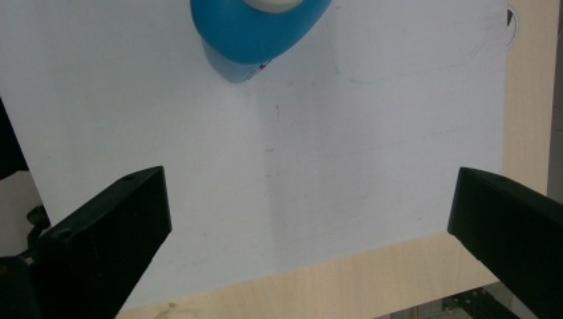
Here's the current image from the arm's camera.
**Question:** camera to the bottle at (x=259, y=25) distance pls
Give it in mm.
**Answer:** 116

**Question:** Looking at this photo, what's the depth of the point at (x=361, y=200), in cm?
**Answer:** 32.9

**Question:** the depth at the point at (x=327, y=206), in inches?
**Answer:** 12.7

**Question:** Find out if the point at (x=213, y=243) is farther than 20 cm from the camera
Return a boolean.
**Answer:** True

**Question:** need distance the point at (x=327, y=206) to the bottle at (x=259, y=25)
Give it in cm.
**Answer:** 24.0

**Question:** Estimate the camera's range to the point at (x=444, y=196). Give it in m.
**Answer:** 0.346

